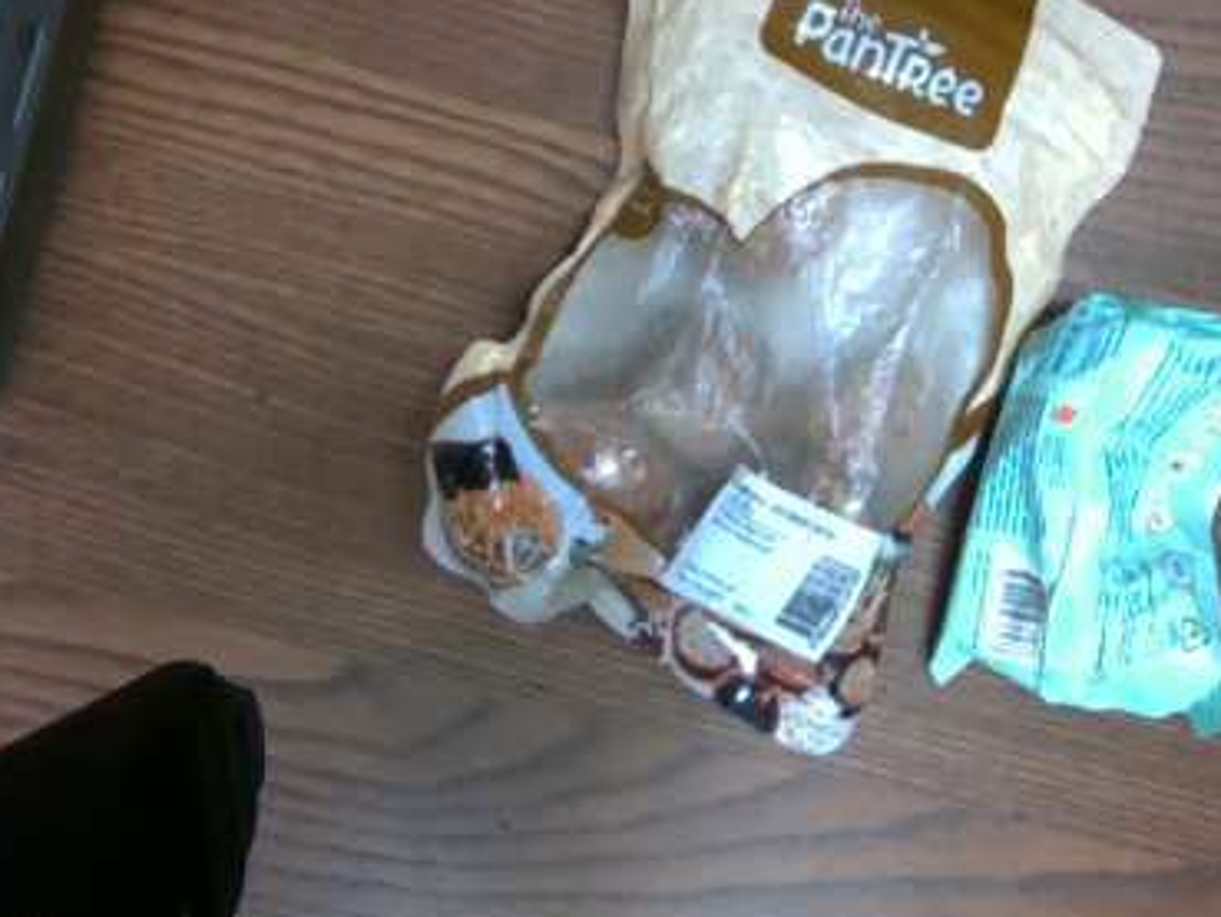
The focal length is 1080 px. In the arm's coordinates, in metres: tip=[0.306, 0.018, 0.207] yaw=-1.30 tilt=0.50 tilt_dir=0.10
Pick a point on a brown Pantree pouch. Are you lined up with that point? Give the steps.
Brown Pantree pouch: at (699, 445)
Spot straight below the gripper: (686, 504)
Error right in the image ≈ 0.003 m
Error up in the image ≈ 0.016 m
Image right, in the arm's axes = (cos(yaw), sin(yaw)) = (cos(-1.30), sin(-1.30)) = (0.267, -0.964)
Image up, in the arm's axes = (-sin(yaw), cos(yaw)) = (0.964, 0.267)
Move = error right · image right + error up · image up = 0.003 · (0.267, -0.964) + 0.016 · (0.964, 0.267) = (0.016, 0.001) m
Target = tip + move = (0.306, 0.018) + (0.016, 0.001) = (0.322, 0.019) m
Distance to move = √(0.016² + 0.001²) = 0.016 m
Lined up (within 0.02 m)? 0.016 < 0.02, so yes
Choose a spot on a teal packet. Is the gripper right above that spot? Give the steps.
Teal packet: at (1146, 395)
Spot straight below the gripper: (686, 504)
Error right in the image ≈ 0.122 m
Error up in the image ≈ 0.031 m
Image right, in the arm's axes = (cos(yaw), sin(yaw)) = (cos(-1.30), sin(-1.30)) = (0.267, -0.964)
Image up, in the arm's axes = (-sin(yaw), cos(yaw)) = (0.964, 0.267)
Move = error right · image right + error up · image up = 0.122 · (0.267, -0.964) + 0.031 · (0.964, 0.267) = (0.062, -0.109) m
Target = tip + move = (0.306, 0.018) + (0.062, -0.109) = (0.368, -0.091) m
Distance to move = √(0.062² + (-0.109)²) = 0.125 m
Lined up (within 0.02 m)? 0.125 ≥ 0.02, so no
